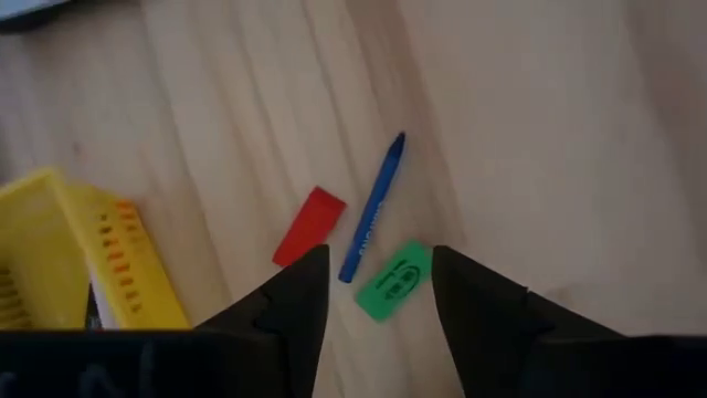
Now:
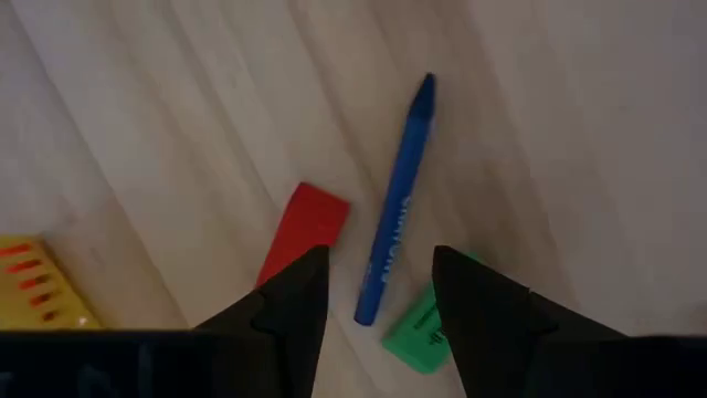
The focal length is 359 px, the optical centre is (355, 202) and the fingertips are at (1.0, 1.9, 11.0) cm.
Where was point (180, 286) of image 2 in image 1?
[224, 249]
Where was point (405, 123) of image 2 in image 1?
[385, 159]
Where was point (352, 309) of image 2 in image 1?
[338, 271]
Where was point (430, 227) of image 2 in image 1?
[393, 222]
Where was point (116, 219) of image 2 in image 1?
[188, 192]
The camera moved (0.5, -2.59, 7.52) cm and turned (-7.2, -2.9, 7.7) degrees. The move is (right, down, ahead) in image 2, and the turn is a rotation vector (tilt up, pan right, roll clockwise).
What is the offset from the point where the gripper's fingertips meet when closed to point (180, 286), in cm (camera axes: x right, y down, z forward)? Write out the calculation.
Same point in image 1: (224, 249)
Lens distortion: small
Without the rotation = (224, 249) rotated by (7.2, 2.9, -7.7) degrees = (250, 219)
Shift in x = 250 - 180 = 70 px
Pixels from centre = 250 - 355 = -105 px
Depth = (focal length * move right - pixels from centre * move ahead) / shift = (359 * 0.5 - (-105) * 7.52) / 70 = (179.5 - (-789.6)) / 70 = 969.1 / 70 = 13.8 cm
Right of the camera = (x - centre x) * depth / focal length = (180 - 355) * 13.8 / 359 = -6.7 cm
Down from the camera = (y - centre y) * depth / focal length = (286 - 202) * 13.8 / 359 = 3.2 cm
From the fingertips = (right, down, depth) - fingertips = (-6.7, 3.2, 13.8) - (1.0, 1.9, 11.0) = (-7.7, 1.3, 2.8) cm
If I closed now, would that point be between the fingertips? no
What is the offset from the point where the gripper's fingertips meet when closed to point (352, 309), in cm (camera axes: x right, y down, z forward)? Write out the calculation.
Same point in image 1: (338, 271)
Lens distortion: small
Without the rotation = (338, 271) rotated by (7.2, 2.9, -7.7) degrees = (363, 226)
Shift in y = 226 - 309 = -83 px
Pixels from centre = 226 - 202 = 24 px
Depth = (focal length * move down - pixels from centre * move ahead) / shift = (359 * (-2.59) - 24 * 7.52) / (-83) = (-929.81 - 180.48) / (-83) = -1110.29 / (-83) = 13.4 cm
Right of the camera = (x - centre x) * depth / focal length = (352 - 355) * 13.4 / 359 = -0.1 cm
Down from the camera = (y - centre y) * depth / focal length = (309 - 202) * 13.4 / 359 = 4.0 cm
From the fingertips = (right, down, depth) - fingertips = (-0.1, 4.0, 13.4) - (1.0, 1.9, 11.0) = (-1.1, 2.1, 2.4) cm
If I closed now, would that point be between the fingertips? no
